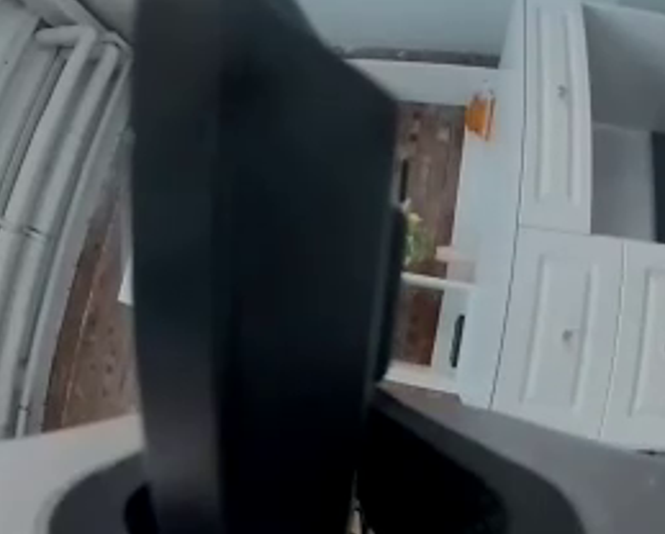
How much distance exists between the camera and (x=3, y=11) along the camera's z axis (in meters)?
1.252

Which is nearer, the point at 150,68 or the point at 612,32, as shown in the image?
the point at 150,68

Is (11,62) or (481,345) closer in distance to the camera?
(481,345)

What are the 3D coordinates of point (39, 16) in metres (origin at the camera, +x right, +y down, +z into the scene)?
(-1.528, -1.227, 1.433)

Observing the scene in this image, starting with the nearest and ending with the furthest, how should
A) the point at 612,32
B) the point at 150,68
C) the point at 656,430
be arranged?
the point at 150,68 < the point at 656,430 < the point at 612,32

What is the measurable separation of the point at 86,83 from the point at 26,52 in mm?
395

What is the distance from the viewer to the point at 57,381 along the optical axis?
1.676m

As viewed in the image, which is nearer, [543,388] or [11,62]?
[543,388]

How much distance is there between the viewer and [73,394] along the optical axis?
1.651 meters

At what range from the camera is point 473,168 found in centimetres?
129.2

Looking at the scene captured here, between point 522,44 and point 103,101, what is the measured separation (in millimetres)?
1886

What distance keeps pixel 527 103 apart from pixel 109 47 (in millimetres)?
1882

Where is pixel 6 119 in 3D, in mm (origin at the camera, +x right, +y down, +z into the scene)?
(-1621, -665, 1474)

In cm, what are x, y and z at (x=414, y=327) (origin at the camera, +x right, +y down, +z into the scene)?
(28.6, 21.4, 136.0)

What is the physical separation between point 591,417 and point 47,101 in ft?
8.138

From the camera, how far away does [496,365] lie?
2.239 ft

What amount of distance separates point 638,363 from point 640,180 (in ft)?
3.000

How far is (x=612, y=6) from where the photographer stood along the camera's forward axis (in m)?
0.695

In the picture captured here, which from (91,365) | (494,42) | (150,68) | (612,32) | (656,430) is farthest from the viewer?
(91,365)

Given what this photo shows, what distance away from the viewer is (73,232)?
1665 mm

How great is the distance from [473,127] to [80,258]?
1.877 m

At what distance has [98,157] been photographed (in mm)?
1704

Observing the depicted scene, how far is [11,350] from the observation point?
142.6 centimetres
